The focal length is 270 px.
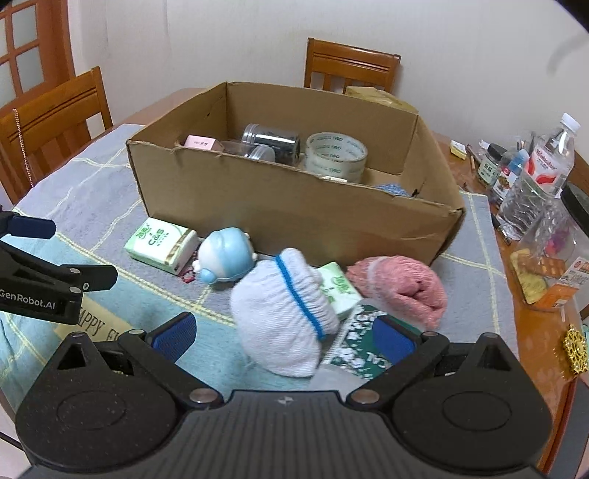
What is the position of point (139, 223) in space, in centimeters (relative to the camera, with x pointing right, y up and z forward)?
(-17.0, 3.5, 28.8)

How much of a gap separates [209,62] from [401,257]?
55.19 inches

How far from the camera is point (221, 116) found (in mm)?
369

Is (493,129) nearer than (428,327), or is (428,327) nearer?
(428,327)

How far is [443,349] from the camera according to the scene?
7.5cm

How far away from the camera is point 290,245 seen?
243 mm

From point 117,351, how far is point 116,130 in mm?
578

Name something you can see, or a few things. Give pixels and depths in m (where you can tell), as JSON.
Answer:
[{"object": "tape roll", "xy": [337, 155]}, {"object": "green flowered packet", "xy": [357, 346], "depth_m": 0.167}]

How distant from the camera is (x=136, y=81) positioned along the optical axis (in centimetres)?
124.8

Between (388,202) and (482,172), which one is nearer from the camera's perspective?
(388,202)

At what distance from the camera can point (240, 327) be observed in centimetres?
17.2

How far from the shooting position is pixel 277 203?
0.206m

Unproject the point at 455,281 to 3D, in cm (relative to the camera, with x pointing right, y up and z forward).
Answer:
(18.8, -3.1, 25.9)

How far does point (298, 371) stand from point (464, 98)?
1.268 meters

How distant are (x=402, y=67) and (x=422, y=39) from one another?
166mm

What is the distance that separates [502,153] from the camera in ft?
1.189

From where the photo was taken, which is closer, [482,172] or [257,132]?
[257,132]

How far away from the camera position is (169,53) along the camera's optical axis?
108.1cm
